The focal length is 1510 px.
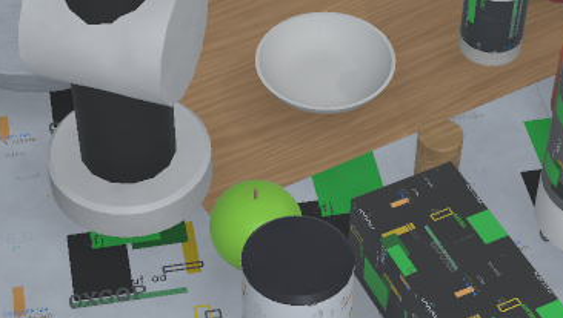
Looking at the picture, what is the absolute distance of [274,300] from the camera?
970 mm

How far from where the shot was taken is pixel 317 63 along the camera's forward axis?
1.257 metres

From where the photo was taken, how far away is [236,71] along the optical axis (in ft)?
4.123

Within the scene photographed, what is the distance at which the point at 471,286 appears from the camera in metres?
1.017

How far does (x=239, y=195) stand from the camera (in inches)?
42.76

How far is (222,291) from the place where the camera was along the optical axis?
43.55 inches

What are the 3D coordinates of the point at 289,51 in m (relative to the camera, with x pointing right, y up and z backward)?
(0.007, 0.090, -1.260)

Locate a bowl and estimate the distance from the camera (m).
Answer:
(325, 62), 1.258 m

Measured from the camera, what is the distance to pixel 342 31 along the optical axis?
1.267 metres

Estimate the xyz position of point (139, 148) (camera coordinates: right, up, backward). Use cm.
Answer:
(-10.4, 0.8, -110.2)

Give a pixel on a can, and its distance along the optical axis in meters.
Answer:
(297,303), 0.968 meters

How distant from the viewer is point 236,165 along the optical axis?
1187 mm
